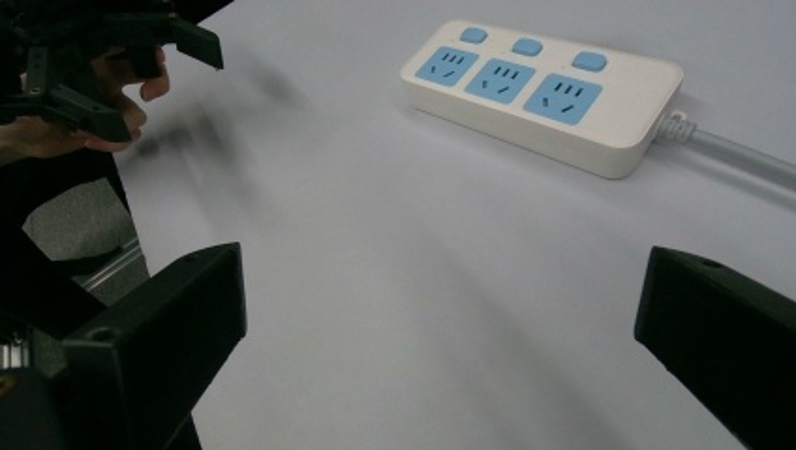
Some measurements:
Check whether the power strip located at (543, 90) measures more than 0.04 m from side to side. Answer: Yes.
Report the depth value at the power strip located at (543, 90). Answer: Roughly 243 mm from the viewpoint.
